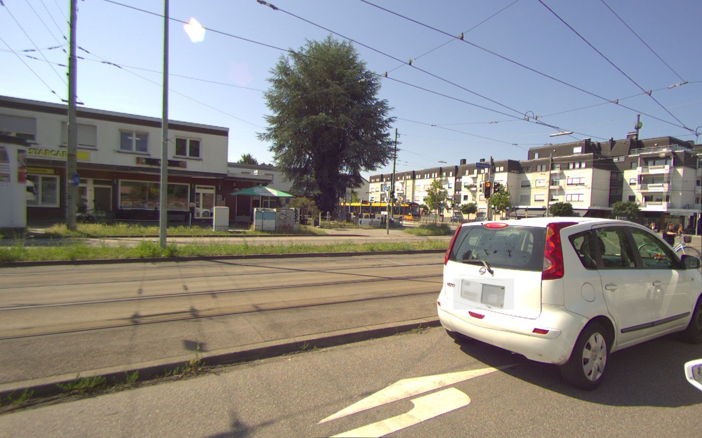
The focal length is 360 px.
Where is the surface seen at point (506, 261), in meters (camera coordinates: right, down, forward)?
(1.48, 0.37, 3.48)

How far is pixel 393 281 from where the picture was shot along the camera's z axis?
7.77 metres

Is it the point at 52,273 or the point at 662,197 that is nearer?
the point at 52,273

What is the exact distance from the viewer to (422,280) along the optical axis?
808 centimetres

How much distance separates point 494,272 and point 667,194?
72.4 meters

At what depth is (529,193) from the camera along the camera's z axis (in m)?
70.4

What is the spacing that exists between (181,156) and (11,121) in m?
8.94

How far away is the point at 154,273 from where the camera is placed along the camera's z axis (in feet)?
24.9

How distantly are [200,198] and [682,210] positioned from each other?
68.8 metres

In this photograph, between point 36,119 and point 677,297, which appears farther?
point 36,119

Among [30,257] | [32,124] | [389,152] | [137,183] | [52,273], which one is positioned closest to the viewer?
[52,273]

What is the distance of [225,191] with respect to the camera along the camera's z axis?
2985 cm

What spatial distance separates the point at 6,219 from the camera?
51.2 ft

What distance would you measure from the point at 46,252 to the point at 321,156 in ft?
105

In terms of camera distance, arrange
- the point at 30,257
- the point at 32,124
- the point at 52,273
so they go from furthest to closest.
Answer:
the point at 32,124 > the point at 30,257 > the point at 52,273

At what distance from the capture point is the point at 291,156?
136 ft

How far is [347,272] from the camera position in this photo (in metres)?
8.66

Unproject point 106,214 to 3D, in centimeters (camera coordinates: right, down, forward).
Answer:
(-1419, -39, 2064)

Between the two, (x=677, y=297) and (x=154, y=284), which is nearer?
(x=677, y=297)

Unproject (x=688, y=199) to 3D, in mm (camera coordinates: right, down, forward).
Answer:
(54598, -3516, 58768)

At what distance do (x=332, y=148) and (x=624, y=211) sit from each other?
165 feet

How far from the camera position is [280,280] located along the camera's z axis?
24.5 feet

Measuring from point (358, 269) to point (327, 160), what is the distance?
29557 mm
